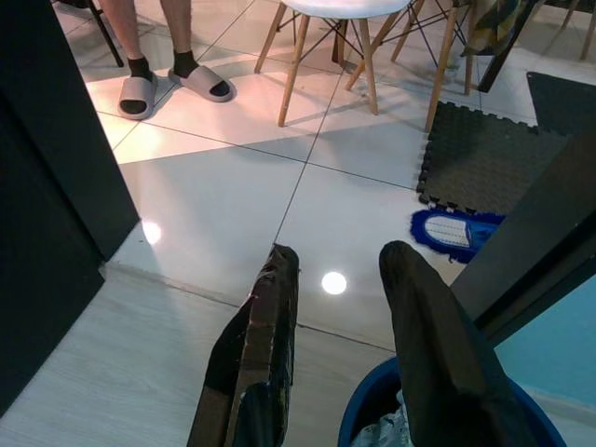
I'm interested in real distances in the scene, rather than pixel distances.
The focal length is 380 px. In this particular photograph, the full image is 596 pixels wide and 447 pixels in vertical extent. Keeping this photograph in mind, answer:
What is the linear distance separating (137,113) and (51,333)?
0.744 metres

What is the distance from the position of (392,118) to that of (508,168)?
417 mm

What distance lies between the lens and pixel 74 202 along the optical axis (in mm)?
751

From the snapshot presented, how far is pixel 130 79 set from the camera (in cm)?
127.0

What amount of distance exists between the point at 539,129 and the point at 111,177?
141.4 centimetres

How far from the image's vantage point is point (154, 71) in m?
1.437

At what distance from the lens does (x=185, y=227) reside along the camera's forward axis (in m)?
0.998

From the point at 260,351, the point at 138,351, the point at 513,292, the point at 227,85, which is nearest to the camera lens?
the point at 260,351

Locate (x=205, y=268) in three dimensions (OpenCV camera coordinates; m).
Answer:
(-0.228, 0.100, 0.929)

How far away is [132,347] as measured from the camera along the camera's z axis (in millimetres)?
802

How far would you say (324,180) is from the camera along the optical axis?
3.774 ft

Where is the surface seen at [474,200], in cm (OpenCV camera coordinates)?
(50.7, -7.7, 112.6)

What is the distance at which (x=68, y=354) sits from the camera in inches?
30.93

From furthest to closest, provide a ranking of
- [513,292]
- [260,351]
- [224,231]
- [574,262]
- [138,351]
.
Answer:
[224,231], [138,351], [513,292], [574,262], [260,351]

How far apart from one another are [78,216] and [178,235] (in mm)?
251

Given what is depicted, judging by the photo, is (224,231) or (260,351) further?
(224,231)

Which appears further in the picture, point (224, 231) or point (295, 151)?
point (295, 151)

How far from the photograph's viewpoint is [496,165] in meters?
1.243

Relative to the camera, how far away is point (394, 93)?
1.482 m

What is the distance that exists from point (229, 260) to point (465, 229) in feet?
2.088

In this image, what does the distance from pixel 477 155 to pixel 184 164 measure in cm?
92.8

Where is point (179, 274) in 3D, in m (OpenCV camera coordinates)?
(-0.286, 0.112, 0.914)

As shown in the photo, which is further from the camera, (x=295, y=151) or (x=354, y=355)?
(x=295, y=151)
